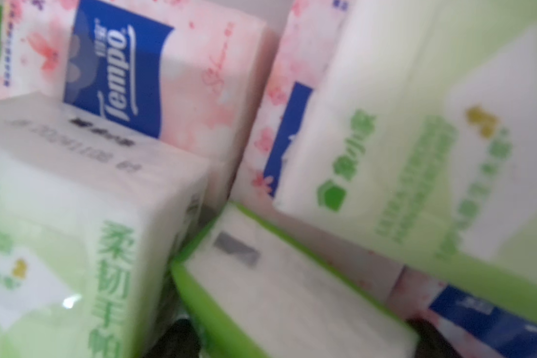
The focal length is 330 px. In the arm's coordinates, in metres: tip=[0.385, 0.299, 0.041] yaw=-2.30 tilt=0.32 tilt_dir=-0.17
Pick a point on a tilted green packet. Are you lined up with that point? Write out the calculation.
Tilted green packet: pixel (287, 301)
Where the gripper would land: (301, 331)
Gap right in the picture ≈ 0.000 m
Gap up in the picture ≈ 0.020 m
Picture right, in the arm's axes = (cos(yaw), sin(yaw)) = (cos(-2.30), sin(-2.30)) = (-0.666, -0.746)
Picture up, in the arm's axes = (-sin(yaw), cos(yaw)) = (0.746, -0.666)
Move = gap right × picture right + gap up × picture up = 0.000 × (-0.666, -0.746) + 0.020 × (0.746, -0.666) = (0.015, -0.013) m
Target = tip + move = (0.385, 0.299) + (0.015, -0.013) = (0.400, 0.286) m
Distance to move = √(0.015² + (-0.013)²) = 0.01985 m
Lined up (within 0.02 m)? 0.01985 < 0.02, so yes
